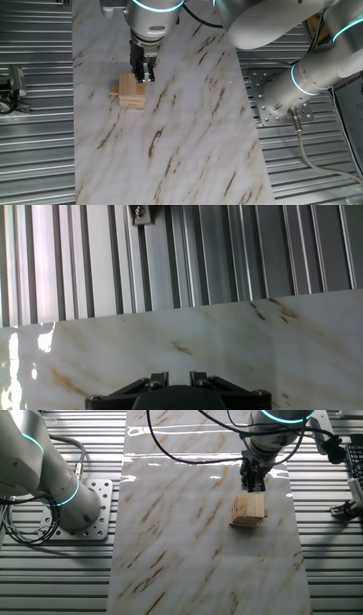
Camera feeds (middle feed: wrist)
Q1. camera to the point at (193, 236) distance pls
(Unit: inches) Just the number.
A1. 14.2

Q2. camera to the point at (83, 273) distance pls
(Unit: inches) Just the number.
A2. 14.1

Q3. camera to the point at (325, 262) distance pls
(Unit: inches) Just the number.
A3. 13.8

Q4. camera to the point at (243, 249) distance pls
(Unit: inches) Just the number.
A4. 14.0

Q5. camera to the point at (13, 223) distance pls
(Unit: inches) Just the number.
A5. 14.4

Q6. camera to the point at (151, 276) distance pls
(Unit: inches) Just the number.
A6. 14.0

